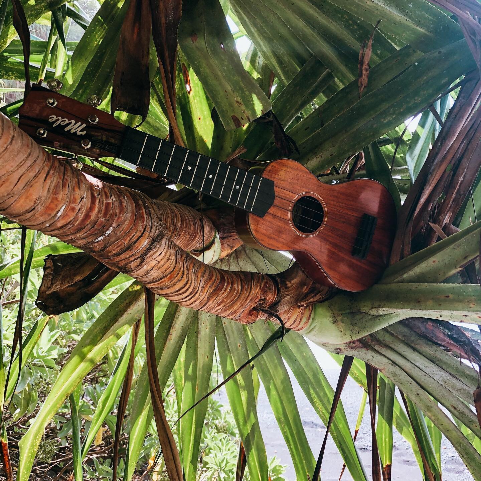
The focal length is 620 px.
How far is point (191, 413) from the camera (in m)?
1.021
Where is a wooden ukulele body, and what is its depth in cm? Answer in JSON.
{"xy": [325, 225], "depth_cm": 92.3}
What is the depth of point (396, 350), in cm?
87.9
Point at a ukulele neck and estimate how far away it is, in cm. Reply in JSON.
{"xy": [198, 172], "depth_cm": 79.1}
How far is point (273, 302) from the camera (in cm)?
87.4
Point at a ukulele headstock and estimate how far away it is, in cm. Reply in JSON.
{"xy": [69, 125], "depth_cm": 71.9}
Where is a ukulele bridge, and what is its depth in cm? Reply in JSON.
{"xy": [364, 236], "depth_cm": 93.9}
